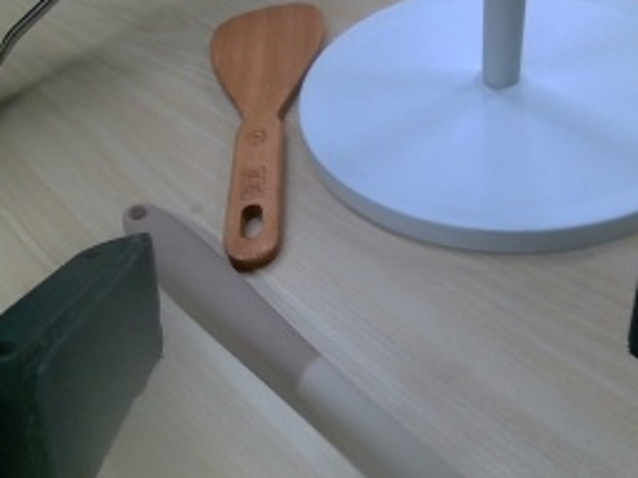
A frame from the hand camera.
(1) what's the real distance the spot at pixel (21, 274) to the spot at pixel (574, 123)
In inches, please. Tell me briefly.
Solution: Around 10.1 inches.
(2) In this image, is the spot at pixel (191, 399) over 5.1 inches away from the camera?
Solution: Yes
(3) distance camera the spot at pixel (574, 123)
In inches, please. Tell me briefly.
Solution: The depth is 9.1 inches.
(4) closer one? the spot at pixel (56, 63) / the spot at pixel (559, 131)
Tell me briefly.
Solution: The spot at pixel (559, 131) is closer.
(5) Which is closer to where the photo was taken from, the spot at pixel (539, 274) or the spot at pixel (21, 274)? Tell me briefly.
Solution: That would be the spot at pixel (539, 274).
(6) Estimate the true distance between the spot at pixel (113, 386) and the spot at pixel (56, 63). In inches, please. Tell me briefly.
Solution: Somewhere around 14.6 inches.
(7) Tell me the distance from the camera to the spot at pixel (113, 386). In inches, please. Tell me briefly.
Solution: Roughly 3.2 inches from the viewpoint.
